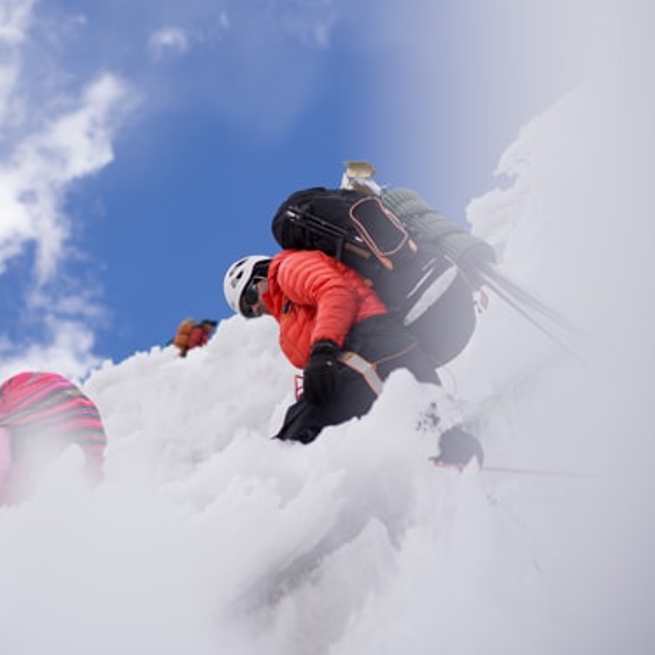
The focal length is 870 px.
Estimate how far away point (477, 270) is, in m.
3.00
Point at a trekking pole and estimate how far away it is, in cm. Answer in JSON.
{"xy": [538, 314], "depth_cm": 305.0}
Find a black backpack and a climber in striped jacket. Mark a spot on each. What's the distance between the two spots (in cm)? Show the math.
Black backpack: at (384, 261), depth ≈ 288.7 cm
Climber in striped jacket: at (23, 431), depth ≈ 324.8 cm
Offset across the image ≈ 144.2 cm
Depth offset = 324.8 - 288.7 = 36.1 cm
Distance = √(offset across the image² + depth offset²) = √(144.2² + 36.1²) = 148.7 cm
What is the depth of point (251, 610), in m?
1.75
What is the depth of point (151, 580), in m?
1.67
